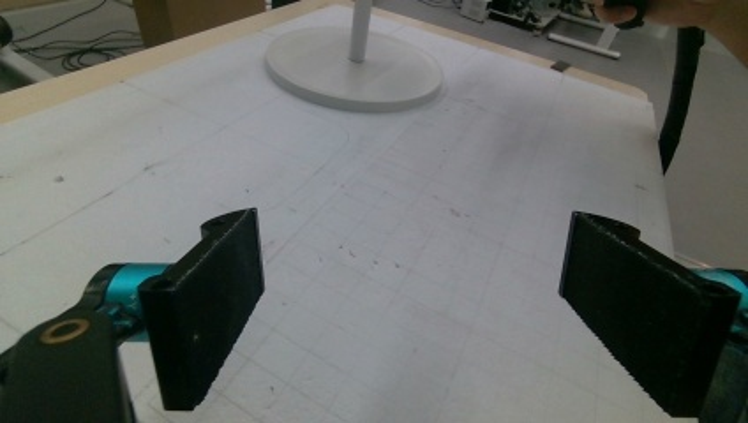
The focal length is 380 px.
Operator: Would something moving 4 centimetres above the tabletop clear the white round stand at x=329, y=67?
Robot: yes
